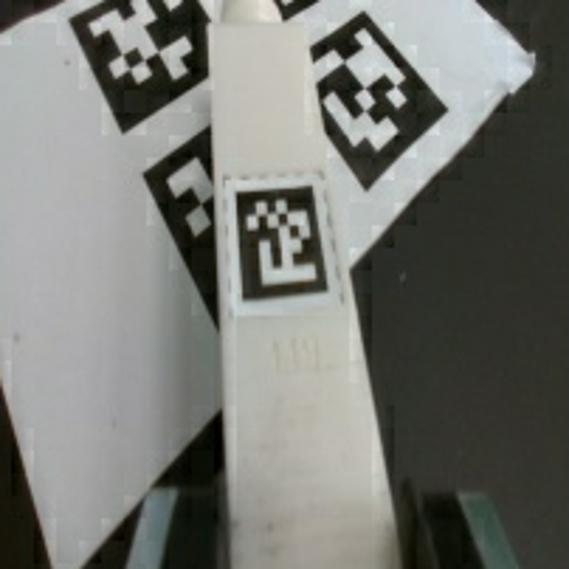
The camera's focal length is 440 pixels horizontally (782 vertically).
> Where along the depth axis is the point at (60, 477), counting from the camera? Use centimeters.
11.0 cm
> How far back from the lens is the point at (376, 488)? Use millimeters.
85 mm
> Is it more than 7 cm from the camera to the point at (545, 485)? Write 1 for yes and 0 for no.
1
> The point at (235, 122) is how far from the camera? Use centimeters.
11.6 cm
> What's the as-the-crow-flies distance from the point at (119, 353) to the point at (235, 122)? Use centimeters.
4.9 cm
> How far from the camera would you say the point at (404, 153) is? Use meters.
0.166 m
